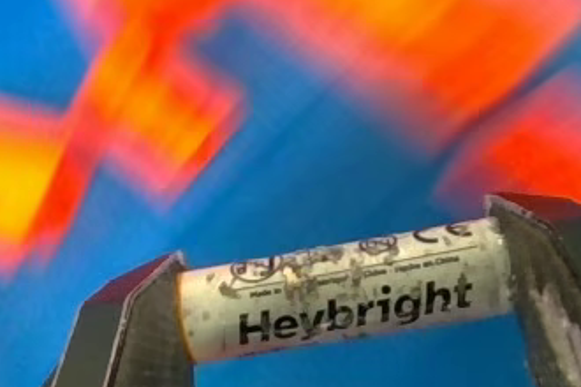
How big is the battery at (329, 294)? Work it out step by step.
Physical size ≈ 4.5 cm
Edges: (182, 321), (508, 263)
Apparent size = √((508 − 182)² + (321 − 263)²) = 331 px
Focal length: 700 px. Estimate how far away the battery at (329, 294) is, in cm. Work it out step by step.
Depth = focal length × physical size ÷ apparent size = 700 × 4.5 ÷ 331 = 9.5 cm
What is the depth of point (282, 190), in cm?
15.3
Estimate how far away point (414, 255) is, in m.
0.095
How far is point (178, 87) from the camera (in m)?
0.160
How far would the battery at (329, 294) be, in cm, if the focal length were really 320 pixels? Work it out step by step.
Depth = focal length × physical size ÷ apparent size = 320 × 4.5 ÷ 331 = 4.4 cm
